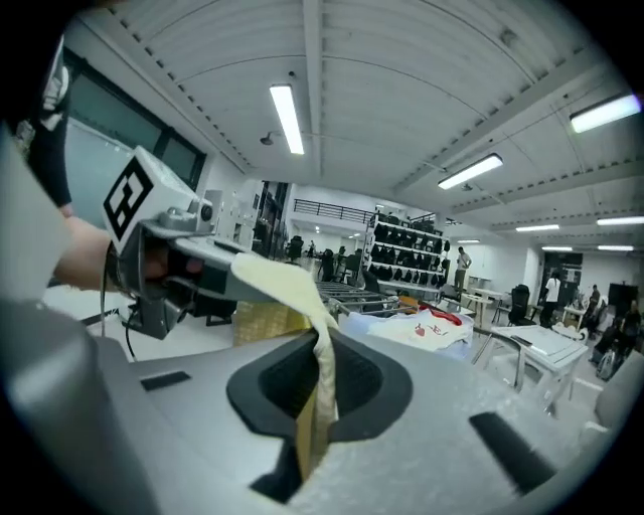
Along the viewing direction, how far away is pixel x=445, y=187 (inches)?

Maybe 82.9 in.

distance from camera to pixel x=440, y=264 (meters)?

Its depth is about 3.130 m.

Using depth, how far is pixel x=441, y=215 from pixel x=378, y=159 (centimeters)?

approx 257.5 cm

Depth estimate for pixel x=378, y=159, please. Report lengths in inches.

The camera is 97.6 in from pixel x=378, y=159.

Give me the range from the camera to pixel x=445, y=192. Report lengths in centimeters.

Approximately 289.5 cm.

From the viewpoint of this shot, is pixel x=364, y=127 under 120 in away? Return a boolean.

True

